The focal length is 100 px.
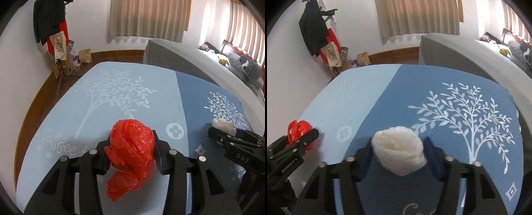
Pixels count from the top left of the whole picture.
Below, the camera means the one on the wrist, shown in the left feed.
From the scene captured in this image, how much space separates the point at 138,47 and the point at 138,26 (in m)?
0.478

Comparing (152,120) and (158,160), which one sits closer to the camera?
(158,160)

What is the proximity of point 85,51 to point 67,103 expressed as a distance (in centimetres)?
179.2

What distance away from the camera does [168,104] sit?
0.202 m

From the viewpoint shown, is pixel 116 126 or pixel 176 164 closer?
pixel 176 164

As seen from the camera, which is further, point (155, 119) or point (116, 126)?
point (155, 119)

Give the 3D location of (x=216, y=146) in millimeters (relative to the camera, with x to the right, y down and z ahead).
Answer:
(156, 71, 134)

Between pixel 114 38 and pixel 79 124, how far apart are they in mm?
1920

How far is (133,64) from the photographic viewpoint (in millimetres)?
321

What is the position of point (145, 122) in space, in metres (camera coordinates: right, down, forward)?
(0.019, 0.023, 0.168)

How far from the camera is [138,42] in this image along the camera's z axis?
1.697 m

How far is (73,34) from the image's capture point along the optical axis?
1203 mm

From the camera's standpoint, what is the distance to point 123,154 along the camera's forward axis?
0.078 metres

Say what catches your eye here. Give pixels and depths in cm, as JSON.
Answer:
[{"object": "cloth-covered table", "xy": [116, 92], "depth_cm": 21.7}, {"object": "grey bed", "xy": [190, 56], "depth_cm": 75.8}, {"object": "coat stand", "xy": [60, 69], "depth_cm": 94.5}, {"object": "crumpled red plastic bag", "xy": [132, 152], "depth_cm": 7.8}]

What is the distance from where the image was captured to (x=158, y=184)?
0.101m

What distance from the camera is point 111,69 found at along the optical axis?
0.294m

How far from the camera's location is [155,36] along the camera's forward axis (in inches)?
61.94

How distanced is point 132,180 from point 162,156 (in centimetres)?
3.2
